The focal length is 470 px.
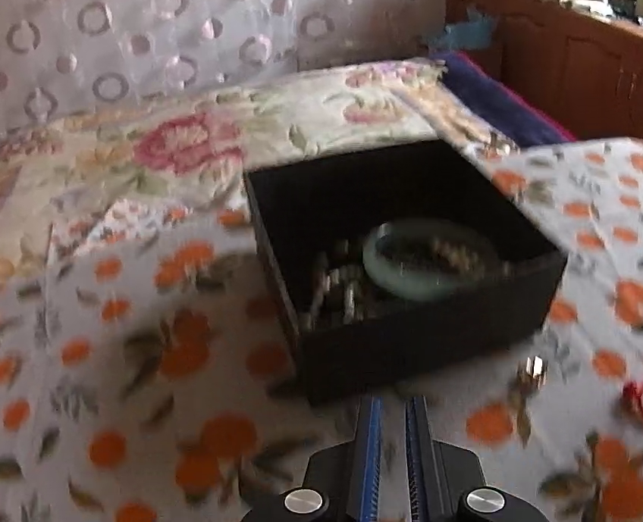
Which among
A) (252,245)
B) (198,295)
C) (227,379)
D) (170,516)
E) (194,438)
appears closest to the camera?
(170,516)

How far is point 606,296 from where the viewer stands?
24.2cm

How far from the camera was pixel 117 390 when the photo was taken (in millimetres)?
221

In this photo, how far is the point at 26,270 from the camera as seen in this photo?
70.1cm

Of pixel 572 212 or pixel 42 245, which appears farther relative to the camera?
pixel 42 245

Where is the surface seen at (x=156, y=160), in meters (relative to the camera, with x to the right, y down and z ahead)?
(-0.379, -0.228, 1.001)

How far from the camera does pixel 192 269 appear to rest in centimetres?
28.8

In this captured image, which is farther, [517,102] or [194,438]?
[517,102]

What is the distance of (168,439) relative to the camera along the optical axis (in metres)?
0.199

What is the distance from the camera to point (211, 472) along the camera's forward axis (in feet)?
0.607

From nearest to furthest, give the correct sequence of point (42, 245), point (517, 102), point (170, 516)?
point (170, 516), point (42, 245), point (517, 102)

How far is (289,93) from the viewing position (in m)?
1.219

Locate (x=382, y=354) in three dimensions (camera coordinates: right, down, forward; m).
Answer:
(0.025, 0.039, 0.191)

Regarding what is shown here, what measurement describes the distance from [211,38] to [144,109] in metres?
0.776

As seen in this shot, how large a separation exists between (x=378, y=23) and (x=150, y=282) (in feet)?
6.716

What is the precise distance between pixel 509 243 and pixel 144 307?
0.692 feet

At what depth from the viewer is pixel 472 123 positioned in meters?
1.046

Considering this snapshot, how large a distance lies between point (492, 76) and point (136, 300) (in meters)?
1.883

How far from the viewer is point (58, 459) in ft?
0.626

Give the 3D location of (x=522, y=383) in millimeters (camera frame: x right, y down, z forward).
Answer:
(96, 59, 205)

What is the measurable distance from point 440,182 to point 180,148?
2.866 ft

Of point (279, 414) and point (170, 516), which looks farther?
point (279, 414)

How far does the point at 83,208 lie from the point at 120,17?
48.29 inches
